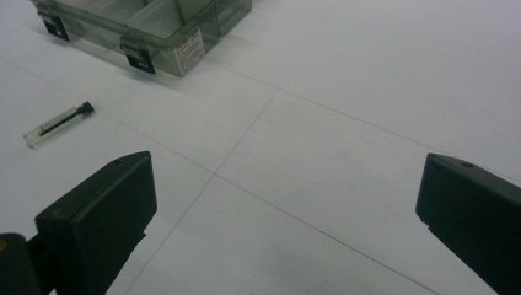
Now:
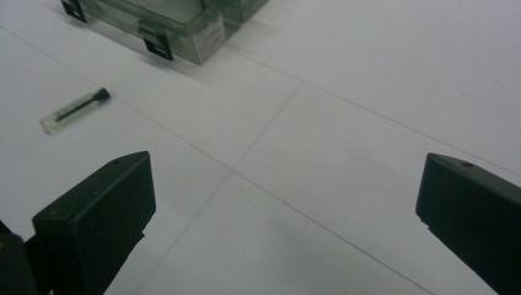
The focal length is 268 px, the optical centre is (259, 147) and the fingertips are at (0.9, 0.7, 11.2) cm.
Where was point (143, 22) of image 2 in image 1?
[125, 39]
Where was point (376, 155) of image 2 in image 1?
[354, 156]
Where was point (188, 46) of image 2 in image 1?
[169, 59]
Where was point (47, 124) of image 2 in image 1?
[31, 139]
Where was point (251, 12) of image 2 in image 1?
[228, 28]
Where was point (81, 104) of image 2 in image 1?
[65, 118]
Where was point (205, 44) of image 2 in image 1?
[186, 58]
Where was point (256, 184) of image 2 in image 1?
[238, 186]
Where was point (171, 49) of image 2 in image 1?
[153, 63]
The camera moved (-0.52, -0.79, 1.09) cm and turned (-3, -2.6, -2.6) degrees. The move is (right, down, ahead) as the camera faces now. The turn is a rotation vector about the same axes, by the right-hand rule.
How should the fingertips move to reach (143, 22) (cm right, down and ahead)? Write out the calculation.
Same point in image 1: (125, 39)
Lens distortion: small
With the camera's turn undone = (125, 39) rotated by (3, 2.6, 2.6) degrees = (142, 19)
Shift in y = 19 - 22 = -3 px, too small to triangulate
Depth: about 21.1 cm
Right of the camera: about -9.3 cm
Down from the camera: about -9.9 cm
Offset = (right, down, depth) - fingertips = (-9.3, -9.9, 21.1) - (0.9, 0.7, 11.2) = (-10.2, -10.6, 9.9) cm
If I closed now, would that point be between the fingertips? no
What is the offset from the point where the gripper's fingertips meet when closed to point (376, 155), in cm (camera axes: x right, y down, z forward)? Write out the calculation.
Same point in image 1: (354, 156)
Lens distortion: small
With the camera's turn undone = (354, 156) rotated by (3, 2.6, 2.6) degrees = (368, 147)
Shift in x = 368 - 376 = -8 px, too small to triangulate
Depth: about 17.9 cm
Right of the camera = (x - centre x) * depth / focal length = (376 - 259) * 17.9 / 268 = 7.8 cm
Down from the camera = (y - centre y) * depth / focal length = (155 - 147) * 17.9 / 268 = 0.5 cm
Offset = (right, down, depth) - fingertips = (7.8, 0.5, 17.9) - (0.9, 0.7, 11.2) = (6.9, -0.2, 6.7) cm
If I closed now, would that point be between the fingertips? no
